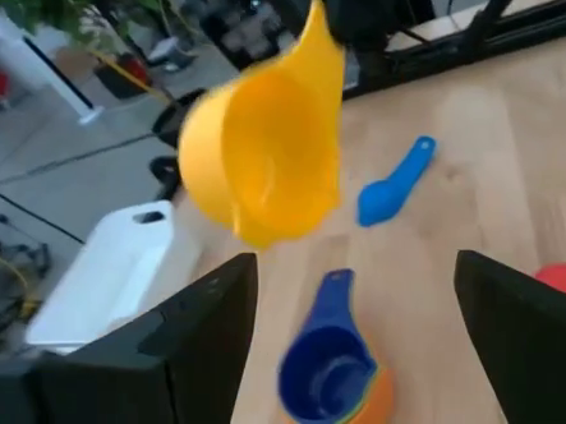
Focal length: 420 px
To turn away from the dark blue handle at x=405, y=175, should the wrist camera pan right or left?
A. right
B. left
B

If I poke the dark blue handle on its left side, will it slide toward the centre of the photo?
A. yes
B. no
B

